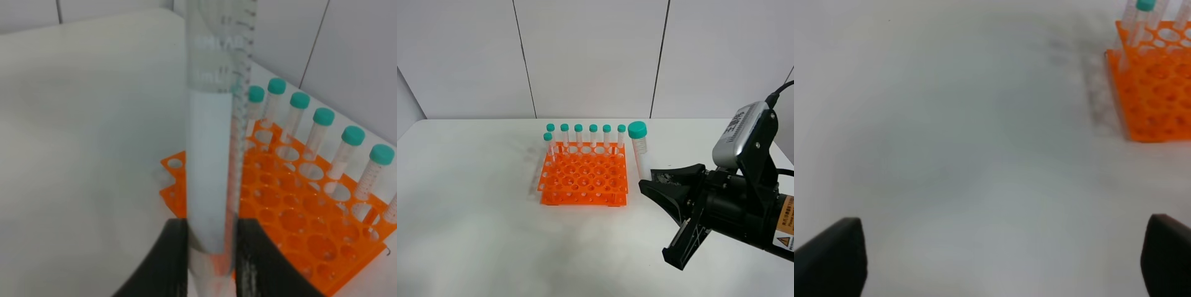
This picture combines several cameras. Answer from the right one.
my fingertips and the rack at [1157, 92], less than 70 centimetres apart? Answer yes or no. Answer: Yes
